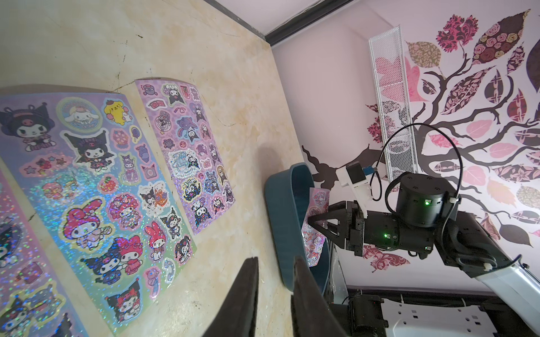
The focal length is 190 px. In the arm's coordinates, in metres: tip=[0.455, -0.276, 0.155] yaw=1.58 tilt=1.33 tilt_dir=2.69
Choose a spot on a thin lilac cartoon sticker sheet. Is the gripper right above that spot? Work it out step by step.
Thin lilac cartoon sticker sheet: at (76, 152)
Going straight down, the gripper lands at: (126, 278)
Offset right in the picture ~ -0.067 m
Offset up in the picture ~ 0.072 m
Picture right, in the arm's axes = (cos(yaw), sin(yaw)) = (cos(1.58), sin(1.58)) = (-0.009, 1.000)
Picture up, in the arm's axes = (-sin(yaw), cos(yaw)) = (-1.000, -0.009)
Move = offset right * picture right + offset up * picture up = -0.067 * (-0.009, 1.000) + 0.072 * (-1.000, -0.009) = (-0.071, -0.068) m
New position = tip + move = (0.455, -0.276) + (-0.071, -0.068) = (0.384, -0.344) m
Distance to move = sqrt((-0.071)**2 + (-0.068)**2) = 0.098 m
Lined up (within 0.02 m)? 0.098 >= 0.02, so no
